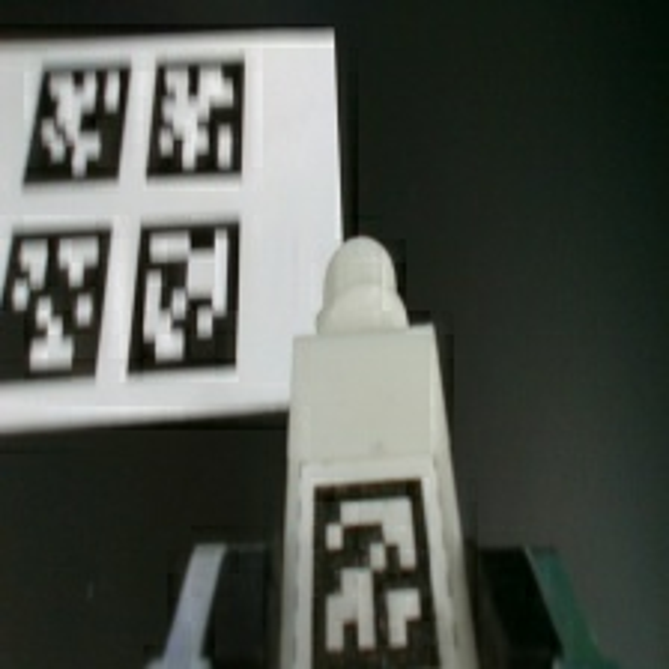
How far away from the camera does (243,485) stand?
0.651 ft

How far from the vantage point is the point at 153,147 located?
0.25 meters

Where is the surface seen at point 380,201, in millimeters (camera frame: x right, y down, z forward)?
(21, -37, 244)

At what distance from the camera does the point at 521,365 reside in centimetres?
21.9

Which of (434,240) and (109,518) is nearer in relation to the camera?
(109,518)

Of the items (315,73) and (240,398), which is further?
(315,73)

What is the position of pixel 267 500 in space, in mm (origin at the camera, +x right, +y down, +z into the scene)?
(-30, 40, 197)

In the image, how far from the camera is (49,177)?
24.2 cm

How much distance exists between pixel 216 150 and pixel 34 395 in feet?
0.35

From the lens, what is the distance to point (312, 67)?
0.27 meters

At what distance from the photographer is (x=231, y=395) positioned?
8.27 inches

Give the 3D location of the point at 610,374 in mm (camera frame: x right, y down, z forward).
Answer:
(125, 12, 219)

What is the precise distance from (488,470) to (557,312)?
0.06 meters

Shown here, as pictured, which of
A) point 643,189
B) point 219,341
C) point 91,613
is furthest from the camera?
point 643,189

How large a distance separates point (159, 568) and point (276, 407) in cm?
5.9

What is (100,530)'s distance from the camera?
19.2 centimetres

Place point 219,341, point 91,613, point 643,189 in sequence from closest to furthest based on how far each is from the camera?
point 91,613 → point 219,341 → point 643,189

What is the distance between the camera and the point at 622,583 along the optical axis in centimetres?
19.2

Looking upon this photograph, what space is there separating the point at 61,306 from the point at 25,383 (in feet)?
0.08

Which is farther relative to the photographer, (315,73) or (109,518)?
(315,73)

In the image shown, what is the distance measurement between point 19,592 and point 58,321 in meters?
0.07

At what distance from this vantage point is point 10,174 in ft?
0.80

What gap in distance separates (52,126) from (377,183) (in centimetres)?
17.4
